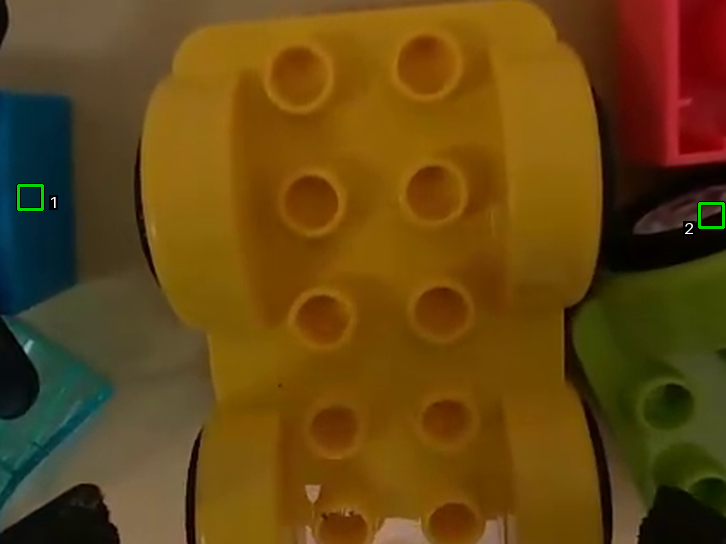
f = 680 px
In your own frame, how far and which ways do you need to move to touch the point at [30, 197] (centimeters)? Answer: Left: 5.2 centimeters, up: 4.0 centimeters, forward: 2.5 centimeters.
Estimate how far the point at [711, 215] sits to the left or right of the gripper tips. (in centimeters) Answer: Right: 4.5 centimeters.
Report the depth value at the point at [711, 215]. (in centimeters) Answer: 9.1 centimeters.
